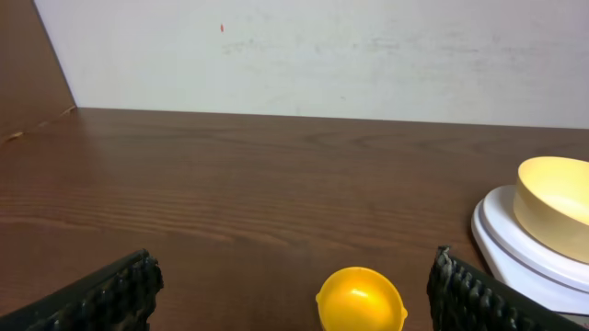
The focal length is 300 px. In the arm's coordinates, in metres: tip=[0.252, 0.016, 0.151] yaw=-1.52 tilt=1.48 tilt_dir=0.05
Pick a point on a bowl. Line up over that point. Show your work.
Bowl: at (559, 187)
Going straight down, the gripper lands: below the picture
Gap right in the picture ≈ 0.280 m
Gap up in the picture ≈ 0.194 m
Picture right, in the arm's axes = (cos(yaw), sin(yaw)) = (cos(-1.52), sin(-1.52)) = (0.051, -0.999)
Picture up, in the arm's axes = (-sin(yaw), cos(yaw)) = (0.999, 0.051)
Move = gap right · picture right + gap up · picture up = 0.280 · (0.051, -0.999) + 0.194 · (0.999, 0.051) = (0.208, -0.270) m
Goal = tip + move = (0.252, 0.016) + (0.208, -0.270) = (0.460, -0.254) m
Distance to move = √(0.208² + (-0.270)²) = 0.341 m
Lined up before moving (within 0.02 m)? 0.341 ≥ 0.02, so no
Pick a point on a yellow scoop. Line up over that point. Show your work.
Yellow scoop: at (359, 298)
Going straight down, the gripper lands: below the picture
Gap right in the picture ≈ 0.056 m
Gap up in the picture ≈ 0.098 m
Picture right, in the arm's axes = (cos(yaw), sin(yaw)) = (cos(-1.52), sin(-1.52)) = (0.051, -0.999)
Picture up, in the arm's axes = (-sin(yaw), cos(yaw)) = (0.999, 0.051)
Move = gap right · picture right + gap up · picture up = 0.056 · (0.051, -0.999) + 0.098 · (0.999, 0.051) = (0.101, -0.051) m
Goal = tip + move = (0.252, 0.016) + (0.101, -0.051) = (0.353, -0.035) m
Distance to move = √(0.101² + (-0.051)²) = 0.113 m
Lined up before moving (within 0.02 m)? 0.113 ≥ 0.02, so no
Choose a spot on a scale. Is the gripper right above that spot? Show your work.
Scale: at (547, 276)
Going straight down, the gripper lands: below the picture
Gap right in the picture ≈ 0.213 m
Gap up in the picture ≈ 0.102 m
Picture right, in the arm's axes = (cos(yaw), sin(yaw)) = (cos(-1.52), sin(-1.52)) = (0.051, -0.999)
Picture up, in the arm's axes = (-sin(yaw), cos(yaw)) = (0.999, 0.051)
Move = gap right · picture right + gap up · picture up = 0.213 · (0.051, -0.999) + 0.102 · (0.999, 0.051) = (0.113, -0.208) m
Goal = tip + move = (0.252, 0.016) + (0.113, -0.208) = (0.365, -0.192) m
Distance to move = √(0.113² + (-0.208)²) = 0.237 m
Lined up (within 0.02 m)? 0.237 ≥ 0.02, so no
